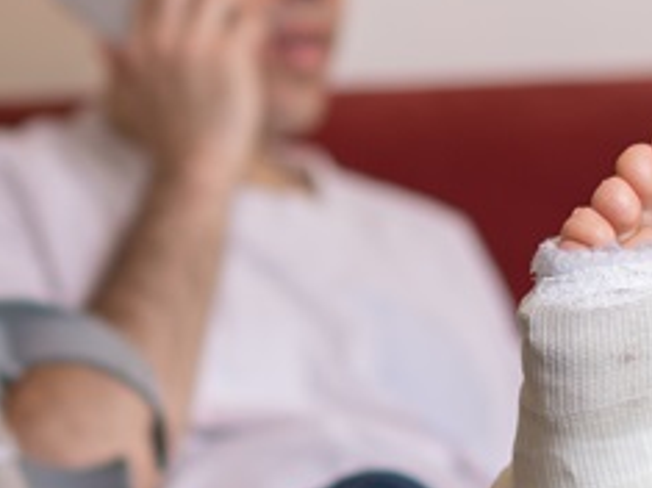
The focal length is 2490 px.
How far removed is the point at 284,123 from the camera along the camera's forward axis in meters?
2.07

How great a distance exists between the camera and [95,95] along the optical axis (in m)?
2.15

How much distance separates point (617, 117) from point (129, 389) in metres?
0.68

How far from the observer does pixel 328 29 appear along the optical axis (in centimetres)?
211

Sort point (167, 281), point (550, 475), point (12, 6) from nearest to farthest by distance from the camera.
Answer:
1. point (550, 475)
2. point (167, 281)
3. point (12, 6)

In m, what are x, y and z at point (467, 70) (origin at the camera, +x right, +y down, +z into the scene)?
(0.14, -0.17, 2.45)

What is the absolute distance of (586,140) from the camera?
2088 mm

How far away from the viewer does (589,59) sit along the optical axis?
2445 mm

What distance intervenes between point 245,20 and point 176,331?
38 cm

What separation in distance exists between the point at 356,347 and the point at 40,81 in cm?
66

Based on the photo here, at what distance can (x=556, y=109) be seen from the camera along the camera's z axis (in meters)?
2.10

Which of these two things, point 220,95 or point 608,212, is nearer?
point 608,212

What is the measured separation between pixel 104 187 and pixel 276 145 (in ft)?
0.71

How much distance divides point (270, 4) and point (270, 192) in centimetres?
20

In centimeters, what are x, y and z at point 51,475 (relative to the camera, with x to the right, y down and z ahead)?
(-16, 13, 142)

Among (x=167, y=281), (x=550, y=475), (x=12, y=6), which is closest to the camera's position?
(x=550, y=475)

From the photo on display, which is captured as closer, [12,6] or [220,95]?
[220,95]

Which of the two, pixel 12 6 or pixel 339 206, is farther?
pixel 12 6

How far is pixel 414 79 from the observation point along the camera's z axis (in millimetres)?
2443

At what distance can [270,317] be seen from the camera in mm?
1889

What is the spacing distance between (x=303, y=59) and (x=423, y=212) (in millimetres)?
161

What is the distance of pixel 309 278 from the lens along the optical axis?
1.94m

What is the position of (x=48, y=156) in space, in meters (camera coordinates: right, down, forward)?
(-0.22, -0.07, 1.94)
